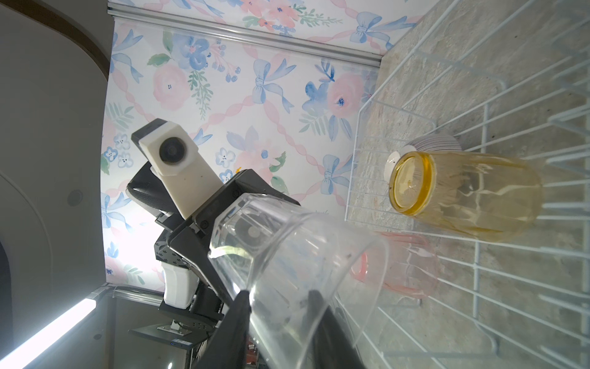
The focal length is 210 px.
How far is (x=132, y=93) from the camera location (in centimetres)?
75.6

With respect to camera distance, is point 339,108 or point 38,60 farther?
point 38,60

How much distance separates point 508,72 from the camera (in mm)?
245

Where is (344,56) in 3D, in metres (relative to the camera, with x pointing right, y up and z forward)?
(0.221, 0.409, 0.702)

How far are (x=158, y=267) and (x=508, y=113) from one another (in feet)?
3.470

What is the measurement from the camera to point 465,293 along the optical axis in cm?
25.1

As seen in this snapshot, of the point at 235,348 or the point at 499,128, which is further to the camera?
the point at 499,128

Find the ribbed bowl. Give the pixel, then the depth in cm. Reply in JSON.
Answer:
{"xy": [424, 144], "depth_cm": 27.8}

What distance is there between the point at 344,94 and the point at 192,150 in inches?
27.64

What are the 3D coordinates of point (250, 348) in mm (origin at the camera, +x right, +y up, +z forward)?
(-18, -97, 130)

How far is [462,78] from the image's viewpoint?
31.1cm

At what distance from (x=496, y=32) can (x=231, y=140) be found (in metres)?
0.685

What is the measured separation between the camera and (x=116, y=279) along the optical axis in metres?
0.887

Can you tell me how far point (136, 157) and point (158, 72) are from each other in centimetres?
30.4

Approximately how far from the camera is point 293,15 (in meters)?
0.585

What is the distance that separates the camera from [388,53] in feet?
1.969

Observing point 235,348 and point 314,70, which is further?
point 314,70

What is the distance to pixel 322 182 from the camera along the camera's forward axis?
0.788 meters
